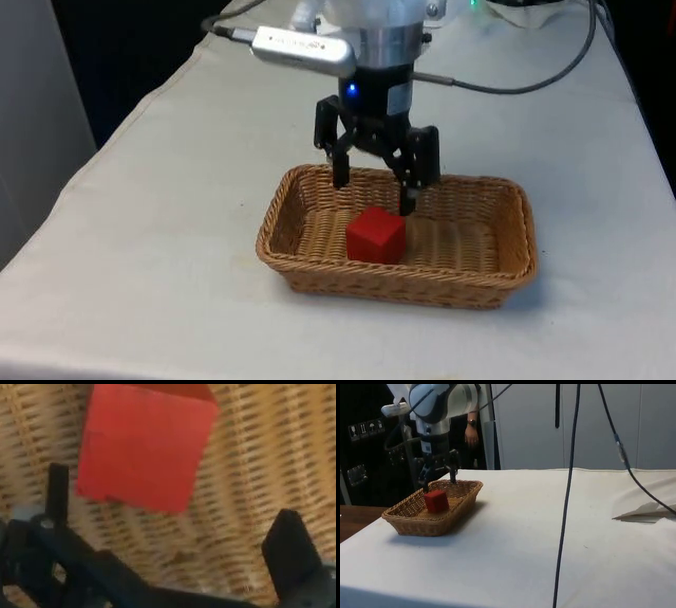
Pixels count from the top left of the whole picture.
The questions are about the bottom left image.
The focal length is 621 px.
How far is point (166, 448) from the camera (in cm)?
23.6
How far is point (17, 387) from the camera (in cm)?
28.4
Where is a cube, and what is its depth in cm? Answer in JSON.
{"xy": [144, 433], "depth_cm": 23.2}
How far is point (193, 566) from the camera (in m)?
0.329
